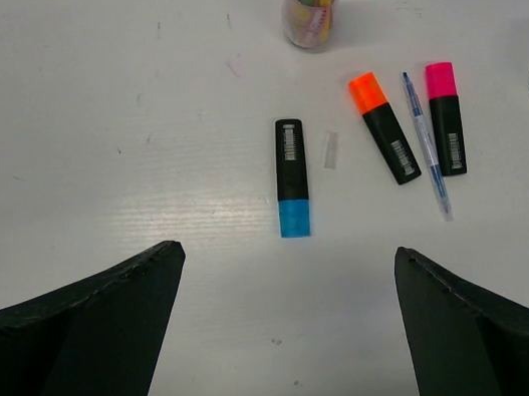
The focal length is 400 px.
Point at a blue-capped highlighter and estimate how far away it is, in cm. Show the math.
Pixel: (292, 177)
Endpoints: (287, 120), (296, 237)
Size in the image = √((296 − 287)² + (237 − 120)²) = 117 px
Actual size ≈ 10.4 cm
Distance = focal length × actual size ÷ size in the image = 400 × 10.4 ÷ 117 = 35.6 cm
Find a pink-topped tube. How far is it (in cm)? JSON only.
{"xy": [314, 0], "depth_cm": 29.5}
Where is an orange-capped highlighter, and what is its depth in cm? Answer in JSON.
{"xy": [384, 125], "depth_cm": 35.2}
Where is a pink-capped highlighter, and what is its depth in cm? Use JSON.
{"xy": [446, 117], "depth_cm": 35.8}
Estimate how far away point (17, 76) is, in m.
0.344
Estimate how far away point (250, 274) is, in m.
0.348
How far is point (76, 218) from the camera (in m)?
0.340
